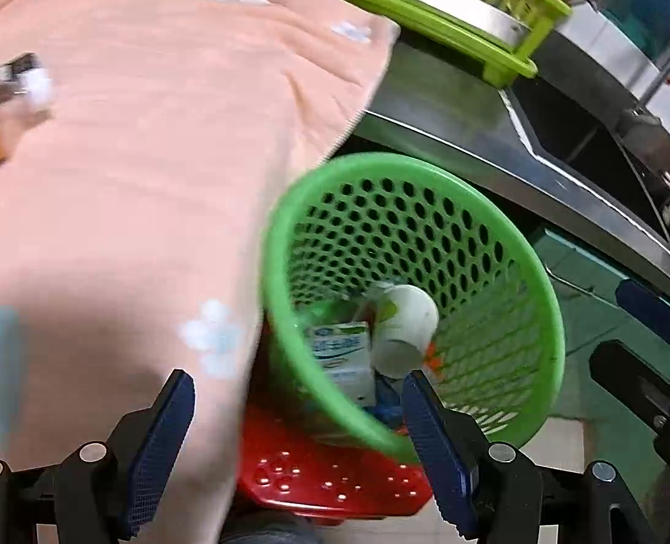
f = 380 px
the surface at x=445, y=64 or the surface at x=282, y=216 farther away	the surface at x=445, y=64
further back: the surface at x=231, y=133 or the surface at x=109, y=374	the surface at x=231, y=133
direct distance the surface at x=445, y=64–the surface at x=470, y=375	412mm
range to the surface at x=544, y=276	330mm
real distance the surface at x=231, y=133 to the surface at x=282, y=216	68mm
the surface at x=470, y=375 observed depth	379mm
